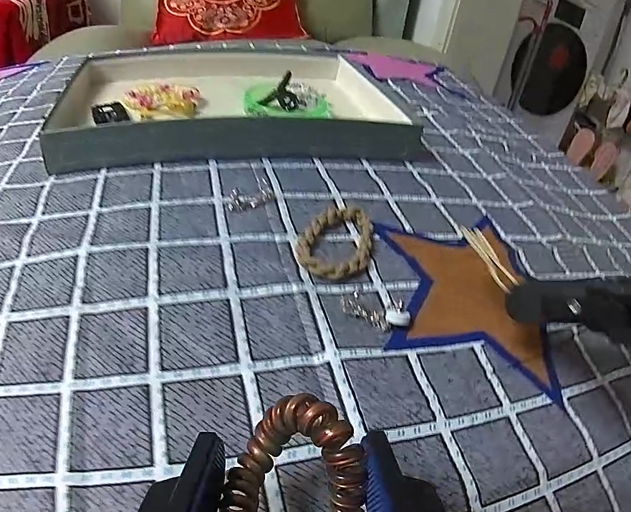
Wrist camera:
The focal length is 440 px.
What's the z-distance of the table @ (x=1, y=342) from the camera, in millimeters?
The table @ (x=1, y=342) sits about 167 mm away.
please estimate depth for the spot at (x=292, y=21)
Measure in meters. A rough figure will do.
It's 1.10 m away.
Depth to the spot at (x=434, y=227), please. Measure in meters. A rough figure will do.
Approximately 0.29 m.
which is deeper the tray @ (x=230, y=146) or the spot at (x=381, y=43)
That's the spot at (x=381, y=43).
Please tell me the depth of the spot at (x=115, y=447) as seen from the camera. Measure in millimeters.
The depth is 143 mm.
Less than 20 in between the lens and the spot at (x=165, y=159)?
Yep.
